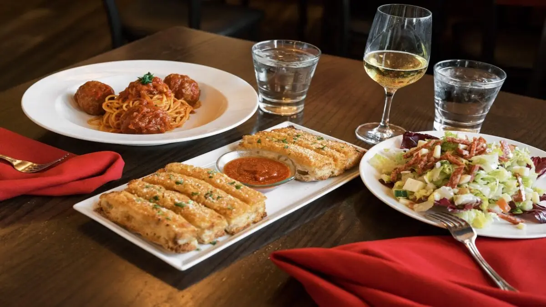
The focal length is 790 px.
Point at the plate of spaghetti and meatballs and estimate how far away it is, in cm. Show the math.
Position in the image: (141, 103)
Edge pixels: (21, 103), (257, 101)
Size in the image = sqrt((257 - 21)^2 + (103 - 101)^2) = 236 px
Actual size: about 32.4 cm
Depth = focal length * actual size / size in the image = 790 * 32.4 / 236 = 108.5 cm
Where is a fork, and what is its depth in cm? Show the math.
Position in the image: (469, 242)
Edge pixels: (440, 212), (511, 290)
Size in the image = sqrt((511 - 440)^2 + (290 - 212)^2) = 105 px
Actual size: about 10.7 cm
Depth = focal length * actual size / size in the image = 790 * 10.7 / 105 = 80.5 cm
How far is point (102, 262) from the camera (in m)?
0.772
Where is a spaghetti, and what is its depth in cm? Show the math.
Position in the image: (142, 98)
Edge pixels: (87, 122), (183, 100)
Size in the image = sqrt((183 - 87)^2 + (122 - 100)^2) = 98 px
Actual size: about 13.5 cm
Depth = focal length * actual size / size in the image = 790 * 13.5 / 98 = 108.8 cm
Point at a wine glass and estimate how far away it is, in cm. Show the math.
Position in the image: (395, 59)
Edge pixels: (374, 143), (408, 5)
Size in the image = sqrt((408 - 374)^2 + (143 - 5)^2) = 142 px
Actual size: about 18.1 cm
Depth = focal length * actual size / size in the image = 790 * 18.1 / 142 = 100.7 cm
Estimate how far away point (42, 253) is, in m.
0.783
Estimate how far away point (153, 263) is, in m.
0.772
